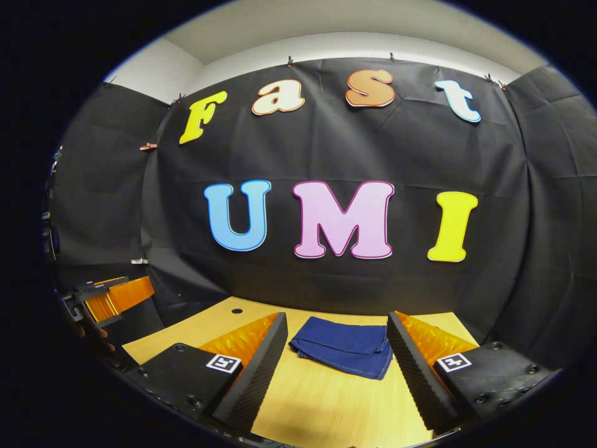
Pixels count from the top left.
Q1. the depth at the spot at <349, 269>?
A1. Approx. 62.3 centimeters.

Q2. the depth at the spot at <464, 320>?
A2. Approx. 52.0 centimeters.

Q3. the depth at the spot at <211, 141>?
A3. Approx. 71.0 centimeters.

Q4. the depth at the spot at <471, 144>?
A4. Approx. 40.1 centimeters.

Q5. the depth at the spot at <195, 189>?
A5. Approx. 75.7 centimeters.

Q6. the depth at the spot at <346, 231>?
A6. Approx. 59.0 centimeters.

